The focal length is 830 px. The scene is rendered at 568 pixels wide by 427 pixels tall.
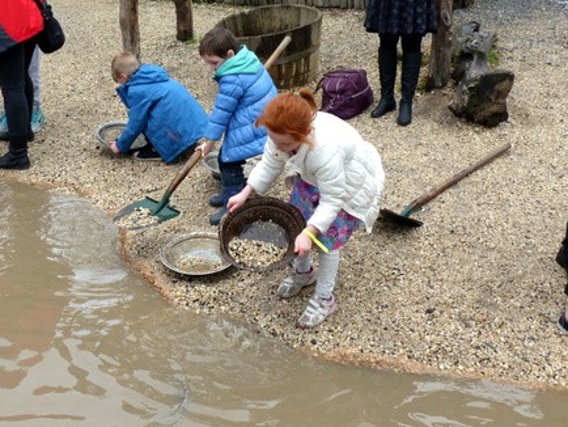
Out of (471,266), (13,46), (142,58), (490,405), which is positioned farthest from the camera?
(142,58)

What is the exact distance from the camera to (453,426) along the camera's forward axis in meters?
3.73

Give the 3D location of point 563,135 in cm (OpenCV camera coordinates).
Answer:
(208, -58, 631)

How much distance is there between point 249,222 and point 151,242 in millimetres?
1025

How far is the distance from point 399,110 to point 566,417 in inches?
133

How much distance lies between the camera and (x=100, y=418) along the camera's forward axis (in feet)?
12.1

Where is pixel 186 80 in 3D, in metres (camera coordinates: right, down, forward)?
(-0.93, -1.27, 7.88)

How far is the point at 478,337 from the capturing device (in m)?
4.32

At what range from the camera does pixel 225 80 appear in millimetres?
5103

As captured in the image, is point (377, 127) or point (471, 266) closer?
point (471, 266)

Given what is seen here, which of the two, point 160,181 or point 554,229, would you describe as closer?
point 554,229

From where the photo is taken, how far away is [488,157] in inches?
233

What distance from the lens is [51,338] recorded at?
4297 millimetres

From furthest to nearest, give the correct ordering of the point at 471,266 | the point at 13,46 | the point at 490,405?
the point at 13,46 > the point at 471,266 > the point at 490,405

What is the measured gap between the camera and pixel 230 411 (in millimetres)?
3796

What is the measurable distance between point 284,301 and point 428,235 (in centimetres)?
107

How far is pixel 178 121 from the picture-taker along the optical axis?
6082mm

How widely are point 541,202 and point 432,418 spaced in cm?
218

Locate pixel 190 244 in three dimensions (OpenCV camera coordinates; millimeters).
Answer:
(-594, 195, 5215)

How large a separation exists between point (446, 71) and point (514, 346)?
11.1 ft

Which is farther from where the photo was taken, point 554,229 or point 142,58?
point 142,58

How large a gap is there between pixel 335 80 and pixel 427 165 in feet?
4.02

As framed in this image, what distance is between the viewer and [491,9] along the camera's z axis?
8991 millimetres
